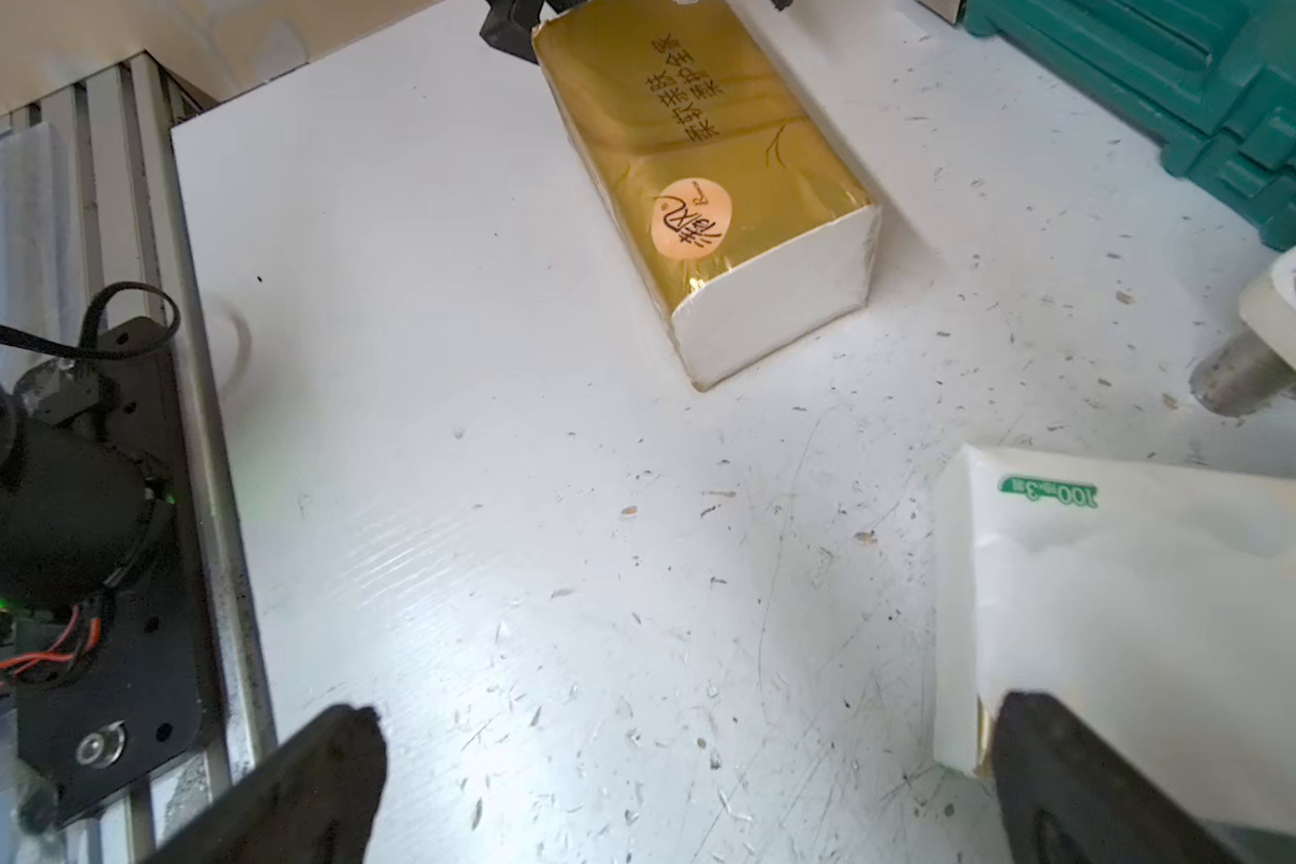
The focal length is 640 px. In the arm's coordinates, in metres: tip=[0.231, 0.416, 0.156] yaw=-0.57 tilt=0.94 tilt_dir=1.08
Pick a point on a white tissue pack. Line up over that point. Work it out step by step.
White tissue pack: at (1209, 610)
Spot straight below the gripper: (719, 738)
Gap right in the picture ≈ 0.138 m
Gap up in the picture ≈ 0.030 m
Picture right, in the arm's axes = (cos(yaw), sin(yaw)) = (cos(-0.57), sin(-0.57)) = (0.842, -0.540)
Picture up, in the arm's axes = (-sin(yaw), cos(yaw)) = (0.540, 0.842)
Move = gap right * picture right + gap up * picture up = 0.138 * (0.842, -0.540) + 0.030 * (0.540, 0.842) = (0.132, -0.049) m
Goal = tip + move = (0.231, 0.416) + (0.132, -0.049) = (0.363, 0.367) m
Distance to move = sqrt(0.132^2 + (-0.049)^2) = 0.141 m
Already lined up (within 0.02 m)? 0.141 >= 0.02, so no
